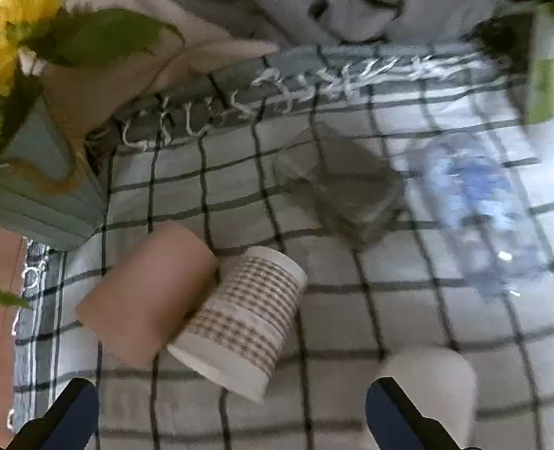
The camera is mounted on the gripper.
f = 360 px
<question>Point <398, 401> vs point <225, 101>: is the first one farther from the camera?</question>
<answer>No</answer>
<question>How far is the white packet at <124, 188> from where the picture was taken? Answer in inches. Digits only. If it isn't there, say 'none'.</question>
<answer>none</answer>
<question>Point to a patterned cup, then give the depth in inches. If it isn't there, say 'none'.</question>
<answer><246, 318>, 8.6 inches</answer>
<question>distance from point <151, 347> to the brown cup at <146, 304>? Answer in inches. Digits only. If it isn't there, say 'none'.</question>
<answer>1.4</answer>
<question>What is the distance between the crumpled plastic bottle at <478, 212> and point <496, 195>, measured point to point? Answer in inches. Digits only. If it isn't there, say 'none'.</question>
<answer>0.8</answer>
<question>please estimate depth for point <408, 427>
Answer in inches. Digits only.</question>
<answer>3.0</answer>
